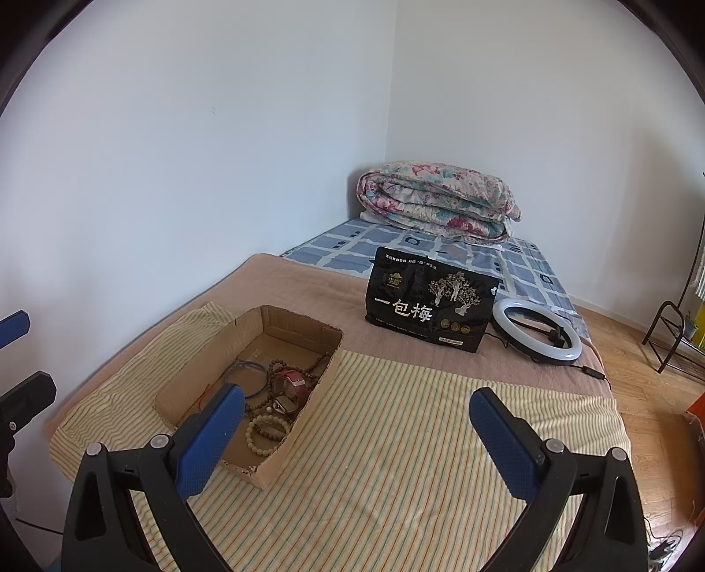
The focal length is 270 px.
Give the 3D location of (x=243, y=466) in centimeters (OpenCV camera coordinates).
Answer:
(-13.3, 19.2, 26.4)

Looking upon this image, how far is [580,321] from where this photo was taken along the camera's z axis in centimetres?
62.8

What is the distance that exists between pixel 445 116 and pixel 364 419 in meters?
1.643

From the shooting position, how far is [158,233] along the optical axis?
43.6cm

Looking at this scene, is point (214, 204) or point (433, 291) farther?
point (214, 204)

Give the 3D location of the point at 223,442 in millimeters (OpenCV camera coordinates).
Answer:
(-49, 51, 84)

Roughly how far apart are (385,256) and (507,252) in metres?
0.924

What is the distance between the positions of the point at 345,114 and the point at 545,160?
117.3 centimetres

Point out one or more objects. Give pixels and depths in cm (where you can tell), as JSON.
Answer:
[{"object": "box", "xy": [260, 473], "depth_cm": 22.5}, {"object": "ring light", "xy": [536, 332]}]

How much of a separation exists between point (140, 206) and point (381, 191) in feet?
3.376

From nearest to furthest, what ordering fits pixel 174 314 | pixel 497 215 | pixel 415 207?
pixel 174 314 < pixel 497 215 < pixel 415 207

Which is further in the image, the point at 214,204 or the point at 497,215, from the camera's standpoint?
the point at 497,215

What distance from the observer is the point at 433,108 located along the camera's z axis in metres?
1.241

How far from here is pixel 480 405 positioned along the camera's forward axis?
0.095m

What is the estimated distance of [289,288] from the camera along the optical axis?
63.3 cm

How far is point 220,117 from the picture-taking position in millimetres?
457

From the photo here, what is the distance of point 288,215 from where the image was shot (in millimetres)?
847

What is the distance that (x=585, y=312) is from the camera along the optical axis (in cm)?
134.3
